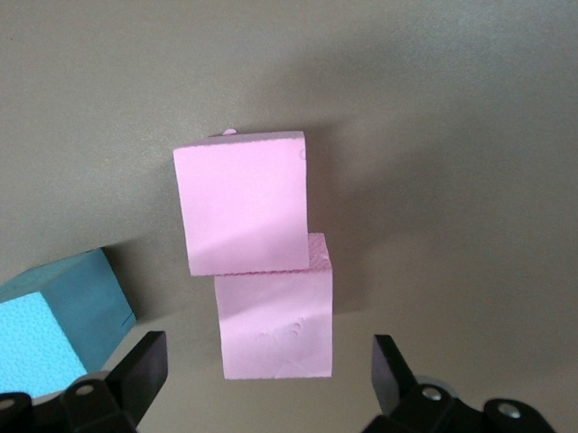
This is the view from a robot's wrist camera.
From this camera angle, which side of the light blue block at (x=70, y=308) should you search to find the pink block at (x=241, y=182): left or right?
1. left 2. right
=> 2
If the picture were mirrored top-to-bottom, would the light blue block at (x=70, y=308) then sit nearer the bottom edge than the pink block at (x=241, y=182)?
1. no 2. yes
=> 1
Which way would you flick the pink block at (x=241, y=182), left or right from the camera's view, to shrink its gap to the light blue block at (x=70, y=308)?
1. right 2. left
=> 2
